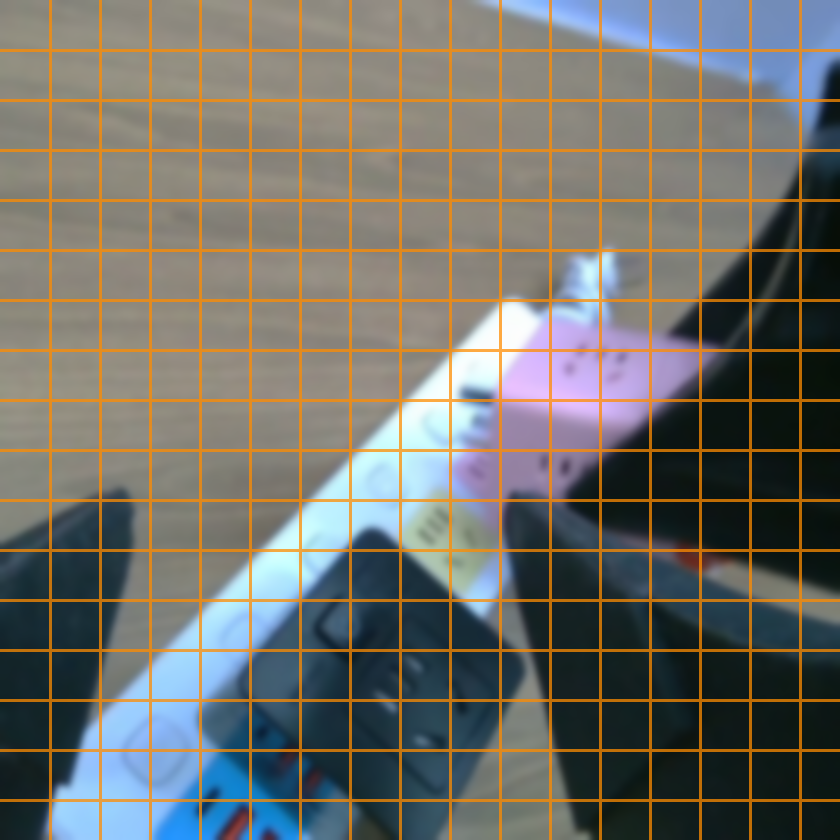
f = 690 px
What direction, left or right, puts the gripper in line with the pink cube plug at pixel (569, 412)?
right

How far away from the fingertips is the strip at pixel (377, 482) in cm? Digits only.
12.3

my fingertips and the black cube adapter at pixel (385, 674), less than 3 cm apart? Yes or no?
no

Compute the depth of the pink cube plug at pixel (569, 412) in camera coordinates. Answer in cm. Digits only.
19.9

